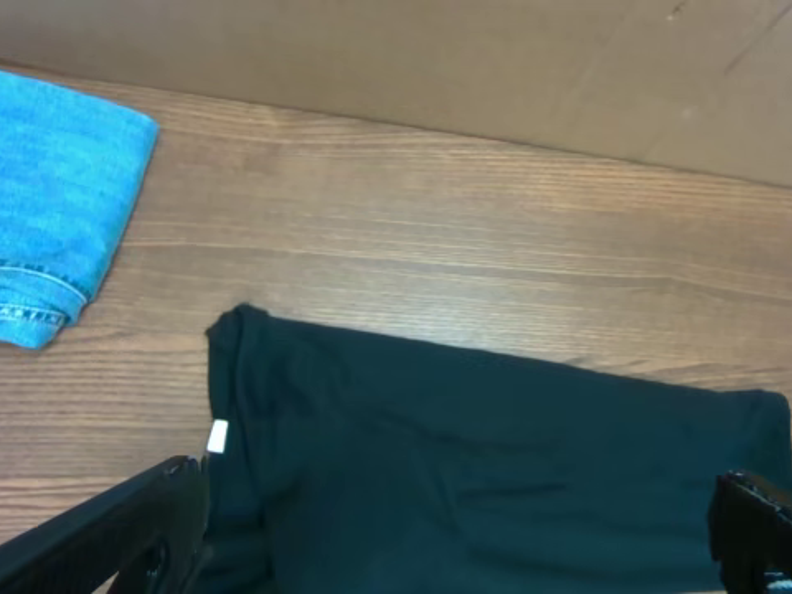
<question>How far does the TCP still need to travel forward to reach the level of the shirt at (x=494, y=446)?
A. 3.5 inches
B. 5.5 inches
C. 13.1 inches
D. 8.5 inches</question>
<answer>C. 13.1 inches</answer>
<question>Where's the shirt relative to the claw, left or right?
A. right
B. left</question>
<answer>A. right</answer>
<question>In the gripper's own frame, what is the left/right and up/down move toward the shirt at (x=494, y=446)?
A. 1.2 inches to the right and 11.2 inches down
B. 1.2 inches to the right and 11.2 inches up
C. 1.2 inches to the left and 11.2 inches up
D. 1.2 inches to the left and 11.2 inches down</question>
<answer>A. 1.2 inches to the right and 11.2 inches down</answer>
